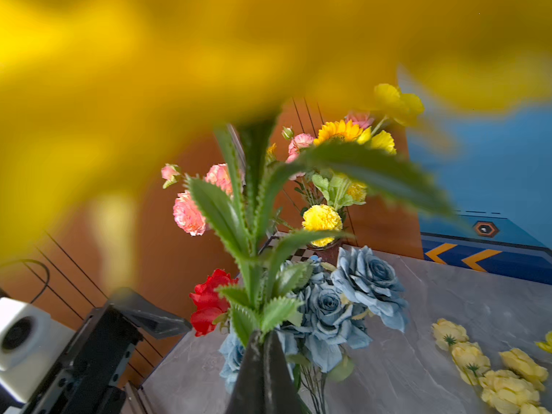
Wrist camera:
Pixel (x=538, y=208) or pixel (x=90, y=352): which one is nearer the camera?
Pixel (x=90, y=352)
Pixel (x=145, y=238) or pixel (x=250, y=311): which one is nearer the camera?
Pixel (x=250, y=311)
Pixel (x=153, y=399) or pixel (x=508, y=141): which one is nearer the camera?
Pixel (x=508, y=141)
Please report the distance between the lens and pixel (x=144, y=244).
About 76.8 cm
